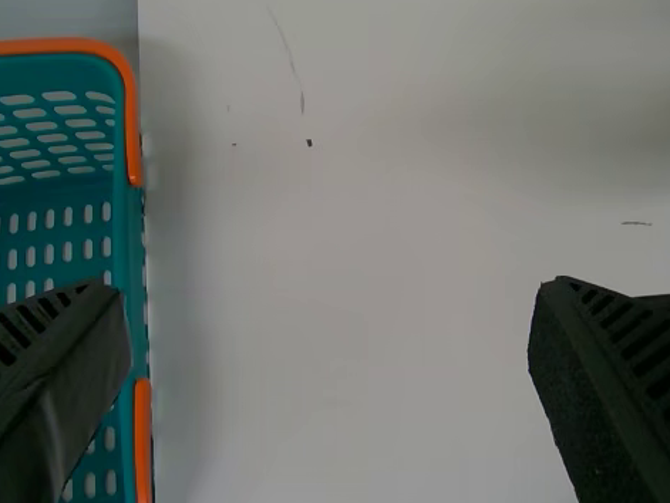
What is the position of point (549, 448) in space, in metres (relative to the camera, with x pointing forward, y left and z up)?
(0.369, -0.146, -0.134)

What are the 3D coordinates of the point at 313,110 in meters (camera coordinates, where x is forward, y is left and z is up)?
(0.441, 0.016, 0.112)

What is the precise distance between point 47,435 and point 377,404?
315mm

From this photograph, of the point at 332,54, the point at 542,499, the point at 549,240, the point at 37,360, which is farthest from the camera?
the point at 332,54

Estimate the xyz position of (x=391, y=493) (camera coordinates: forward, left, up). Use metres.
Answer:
(0.366, -0.038, -0.160)

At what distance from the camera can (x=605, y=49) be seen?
446mm

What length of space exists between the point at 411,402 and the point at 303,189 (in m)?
0.175

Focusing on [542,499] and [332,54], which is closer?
[542,499]

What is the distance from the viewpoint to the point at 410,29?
45.8cm

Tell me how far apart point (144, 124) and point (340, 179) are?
0.531 ft

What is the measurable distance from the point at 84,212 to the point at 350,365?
34.4 centimetres

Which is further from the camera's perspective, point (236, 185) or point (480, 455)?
point (236, 185)

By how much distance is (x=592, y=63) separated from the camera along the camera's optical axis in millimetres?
444

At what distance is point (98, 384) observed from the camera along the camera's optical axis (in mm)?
101

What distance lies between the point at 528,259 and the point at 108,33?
49.1 centimetres

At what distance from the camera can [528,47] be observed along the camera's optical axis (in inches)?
17.70

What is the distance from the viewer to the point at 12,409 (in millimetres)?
79

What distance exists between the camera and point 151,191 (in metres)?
0.429

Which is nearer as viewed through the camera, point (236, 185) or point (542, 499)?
point (542, 499)

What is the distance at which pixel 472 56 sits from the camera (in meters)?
0.449

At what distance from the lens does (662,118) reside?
42.8cm

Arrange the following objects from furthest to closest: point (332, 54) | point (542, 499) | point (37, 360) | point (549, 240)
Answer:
1. point (332, 54)
2. point (549, 240)
3. point (542, 499)
4. point (37, 360)

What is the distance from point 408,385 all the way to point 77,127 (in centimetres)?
35.7
